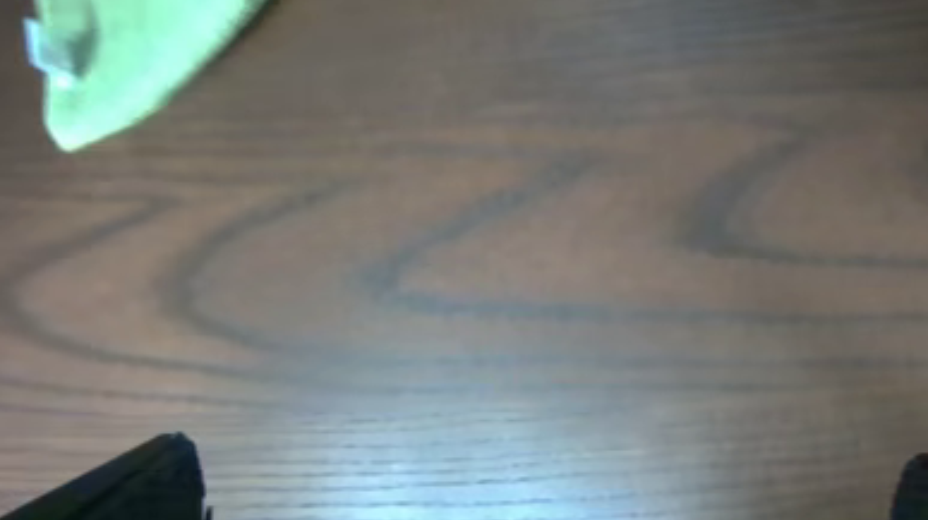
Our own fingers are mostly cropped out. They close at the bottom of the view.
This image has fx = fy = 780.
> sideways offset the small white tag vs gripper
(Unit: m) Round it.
The sideways correction needed to align the end effector with the small white tag is 0.23 meters to the left.
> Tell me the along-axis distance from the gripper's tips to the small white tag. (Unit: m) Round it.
The along-axis distance from the fingertips to the small white tag works out to 0.28 meters.
